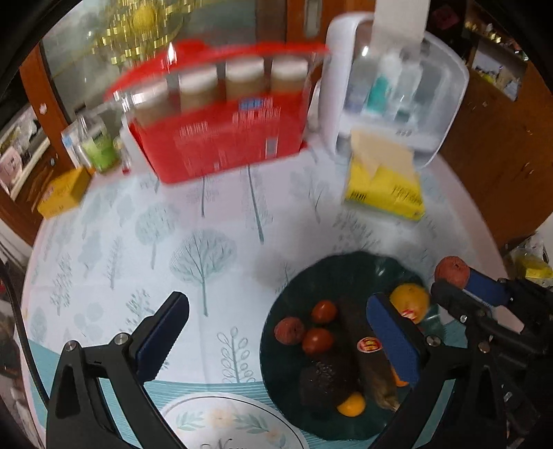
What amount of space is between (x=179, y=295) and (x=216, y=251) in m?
0.184

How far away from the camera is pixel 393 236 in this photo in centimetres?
29.6

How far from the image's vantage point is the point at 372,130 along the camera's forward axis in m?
0.281

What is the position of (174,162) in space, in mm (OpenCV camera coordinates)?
(-161, -114, 298)

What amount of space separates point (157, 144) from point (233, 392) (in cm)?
34.0

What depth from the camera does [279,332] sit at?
203 millimetres

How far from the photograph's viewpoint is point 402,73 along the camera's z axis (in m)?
0.260

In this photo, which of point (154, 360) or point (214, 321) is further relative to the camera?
point (214, 321)

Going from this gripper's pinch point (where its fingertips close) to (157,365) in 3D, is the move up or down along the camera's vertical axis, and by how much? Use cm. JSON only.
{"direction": "down", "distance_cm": 2.2}

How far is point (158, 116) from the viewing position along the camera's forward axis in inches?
8.63

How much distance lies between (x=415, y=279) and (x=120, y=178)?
581 mm

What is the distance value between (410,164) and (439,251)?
0.156 meters

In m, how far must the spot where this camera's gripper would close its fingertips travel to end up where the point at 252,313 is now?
0.129

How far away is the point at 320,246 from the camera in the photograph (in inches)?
11.35

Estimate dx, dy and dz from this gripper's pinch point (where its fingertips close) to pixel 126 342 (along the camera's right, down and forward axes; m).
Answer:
(-0.060, 0.009, -0.069)

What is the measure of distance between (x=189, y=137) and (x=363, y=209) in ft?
0.948

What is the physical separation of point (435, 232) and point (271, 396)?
1.170 feet

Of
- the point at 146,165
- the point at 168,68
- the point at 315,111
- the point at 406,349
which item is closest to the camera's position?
the point at 406,349

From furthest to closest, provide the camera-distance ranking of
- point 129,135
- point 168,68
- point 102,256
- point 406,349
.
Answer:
point 129,135, point 102,256, point 168,68, point 406,349

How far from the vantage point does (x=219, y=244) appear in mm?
290

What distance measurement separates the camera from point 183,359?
0.679 feet

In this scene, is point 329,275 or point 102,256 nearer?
point 329,275

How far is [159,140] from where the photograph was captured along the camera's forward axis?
248 millimetres

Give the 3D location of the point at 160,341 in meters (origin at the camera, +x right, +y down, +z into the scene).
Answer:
(-0.051, 0.048, 0.075)

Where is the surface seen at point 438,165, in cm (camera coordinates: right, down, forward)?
(41.0, -17.3, 39.9)

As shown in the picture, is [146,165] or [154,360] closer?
[154,360]

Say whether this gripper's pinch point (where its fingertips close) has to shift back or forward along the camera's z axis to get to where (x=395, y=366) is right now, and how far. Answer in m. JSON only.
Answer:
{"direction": "back", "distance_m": 0.062}
